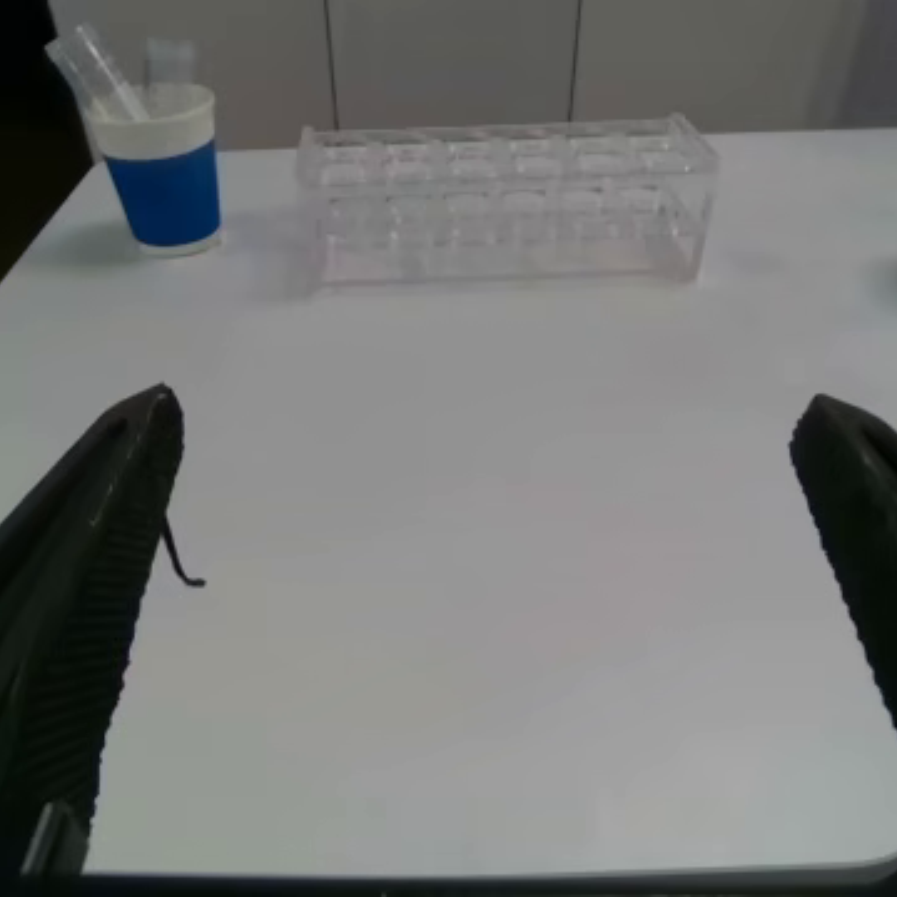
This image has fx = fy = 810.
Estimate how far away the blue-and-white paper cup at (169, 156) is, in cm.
51.3
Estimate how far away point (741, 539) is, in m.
0.33
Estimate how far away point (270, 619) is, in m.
0.30
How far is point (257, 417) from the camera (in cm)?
39.6
